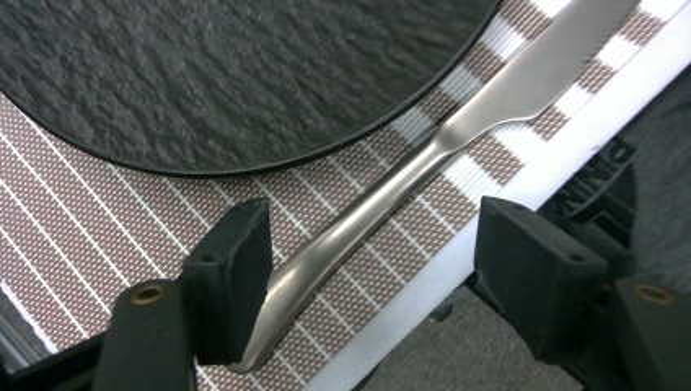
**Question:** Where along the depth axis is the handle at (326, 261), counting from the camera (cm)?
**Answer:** 12.9 centimeters.

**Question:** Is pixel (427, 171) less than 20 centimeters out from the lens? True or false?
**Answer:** True.

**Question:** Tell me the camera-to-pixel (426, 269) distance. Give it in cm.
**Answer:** 12.8 centimeters.

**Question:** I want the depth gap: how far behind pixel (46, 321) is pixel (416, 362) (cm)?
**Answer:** 59.7 centimeters.

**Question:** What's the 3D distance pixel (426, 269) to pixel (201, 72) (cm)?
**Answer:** 10.7 centimeters.

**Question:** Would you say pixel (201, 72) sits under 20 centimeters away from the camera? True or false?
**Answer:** True.

